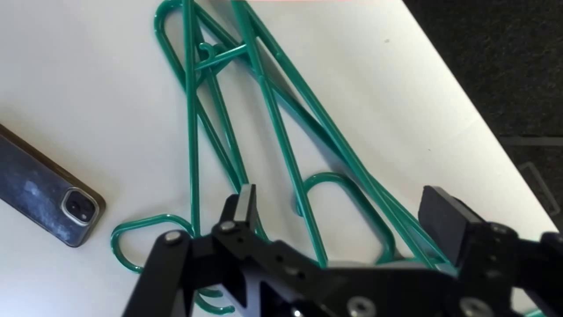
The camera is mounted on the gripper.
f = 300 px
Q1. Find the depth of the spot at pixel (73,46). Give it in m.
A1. 0.279m

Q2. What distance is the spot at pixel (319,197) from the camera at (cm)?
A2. 28.5cm

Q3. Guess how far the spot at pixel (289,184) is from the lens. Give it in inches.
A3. 11.3in

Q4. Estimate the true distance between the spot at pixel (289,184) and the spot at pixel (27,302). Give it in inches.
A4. 15.4in

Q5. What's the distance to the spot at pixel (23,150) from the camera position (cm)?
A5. 31.0cm

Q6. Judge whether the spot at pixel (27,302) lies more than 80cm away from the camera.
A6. no

